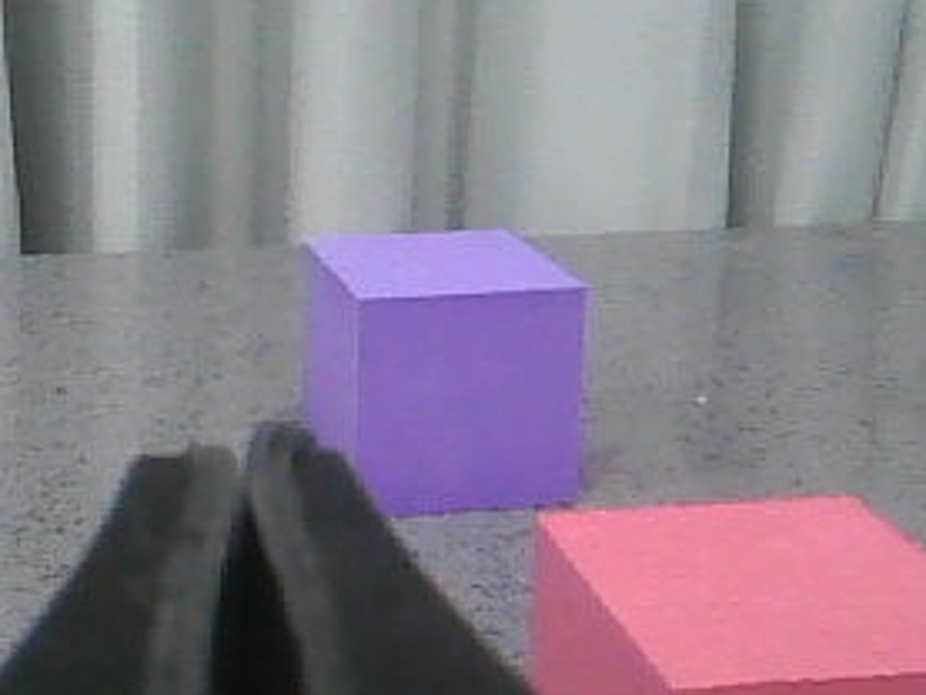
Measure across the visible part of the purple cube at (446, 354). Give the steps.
Actual span ≈ 7.6 cm
Endpoints: (446, 235), (446, 509)
Span in pixels = 509 - 235 = 274 px
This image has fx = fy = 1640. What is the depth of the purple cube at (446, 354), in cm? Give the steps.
Distance = focal length * actual span / span in pixels = 1640 * 7.6 / 274 = 45.5 cm
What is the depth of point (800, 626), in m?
0.25
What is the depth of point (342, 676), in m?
0.08
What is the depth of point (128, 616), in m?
0.09
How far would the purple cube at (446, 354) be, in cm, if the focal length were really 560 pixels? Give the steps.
Distance = focal length * actual span / span in pixels = 560 * 7.6 / 274 = 15.5 cm
